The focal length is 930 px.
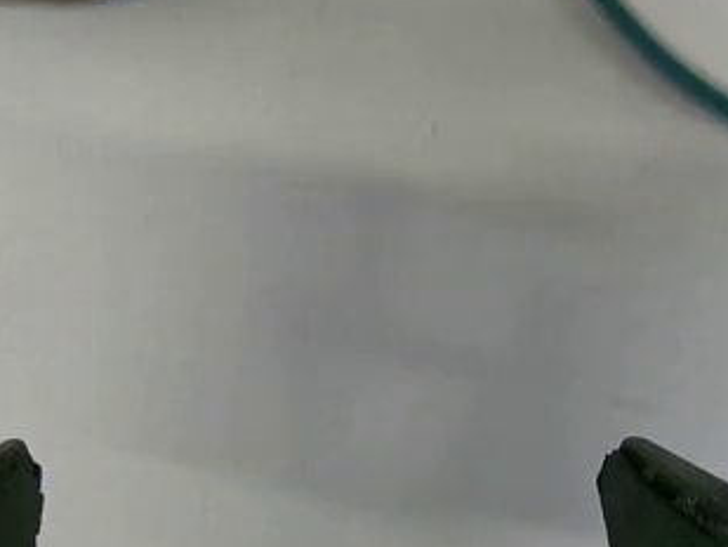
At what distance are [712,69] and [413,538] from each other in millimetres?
138

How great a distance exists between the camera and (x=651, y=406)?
0.220 m

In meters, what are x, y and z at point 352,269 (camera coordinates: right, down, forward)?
(-0.004, 0.000, 0.239)

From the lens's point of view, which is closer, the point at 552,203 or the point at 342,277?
the point at 552,203

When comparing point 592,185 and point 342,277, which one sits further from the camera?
point 342,277

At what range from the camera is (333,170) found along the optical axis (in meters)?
0.235

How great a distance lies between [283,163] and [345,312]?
0.041 m

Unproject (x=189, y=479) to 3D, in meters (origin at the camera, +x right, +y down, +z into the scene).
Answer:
(-0.052, 0.062, 0.270)

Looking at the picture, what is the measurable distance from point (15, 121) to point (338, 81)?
101mm

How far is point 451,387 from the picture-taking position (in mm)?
236

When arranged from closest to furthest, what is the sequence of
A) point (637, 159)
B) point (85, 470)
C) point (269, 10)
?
point (637, 159) → point (269, 10) → point (85, 470)

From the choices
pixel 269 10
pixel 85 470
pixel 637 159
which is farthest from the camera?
pixel 85 470

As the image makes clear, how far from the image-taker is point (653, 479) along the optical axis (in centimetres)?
12.6

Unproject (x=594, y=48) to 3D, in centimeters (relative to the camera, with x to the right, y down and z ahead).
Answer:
(5.0, -4.9, 20.8)

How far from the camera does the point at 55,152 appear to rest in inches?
10.36

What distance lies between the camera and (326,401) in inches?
9.81

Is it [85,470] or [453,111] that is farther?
[85,470]

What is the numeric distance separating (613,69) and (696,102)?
0.74 inches

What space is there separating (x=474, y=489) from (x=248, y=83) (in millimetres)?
119

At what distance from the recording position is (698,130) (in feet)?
0.671

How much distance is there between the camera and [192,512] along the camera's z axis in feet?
0.895

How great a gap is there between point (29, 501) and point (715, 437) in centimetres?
15.3

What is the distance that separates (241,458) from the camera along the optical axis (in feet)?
0.862
